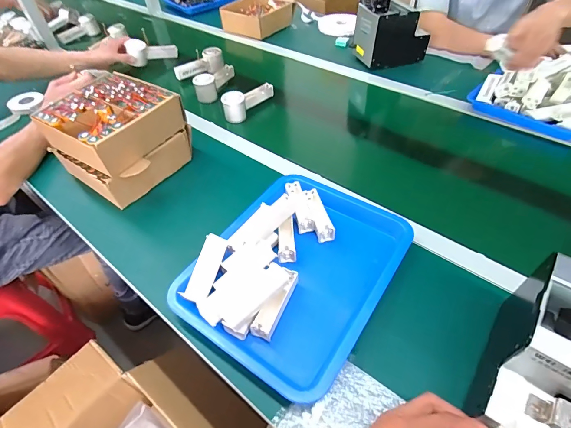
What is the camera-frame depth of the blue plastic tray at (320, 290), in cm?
51.5
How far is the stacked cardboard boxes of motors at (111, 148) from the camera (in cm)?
64.8
